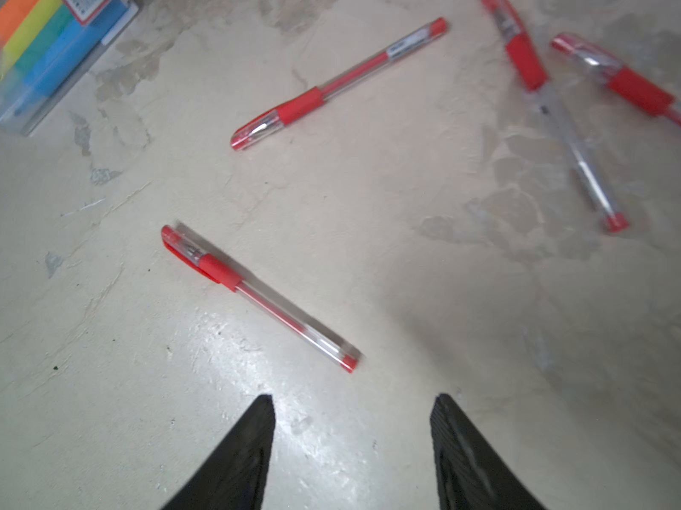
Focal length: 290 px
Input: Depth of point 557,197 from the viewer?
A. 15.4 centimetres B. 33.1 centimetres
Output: A
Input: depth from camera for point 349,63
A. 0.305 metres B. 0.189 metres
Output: B
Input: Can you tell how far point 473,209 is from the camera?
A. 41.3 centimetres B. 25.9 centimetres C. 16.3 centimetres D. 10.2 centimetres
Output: C
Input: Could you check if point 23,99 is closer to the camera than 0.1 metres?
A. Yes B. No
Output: B
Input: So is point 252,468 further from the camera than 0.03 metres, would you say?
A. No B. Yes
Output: B
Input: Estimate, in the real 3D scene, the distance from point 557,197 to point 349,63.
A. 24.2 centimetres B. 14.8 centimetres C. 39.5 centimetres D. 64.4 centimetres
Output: B
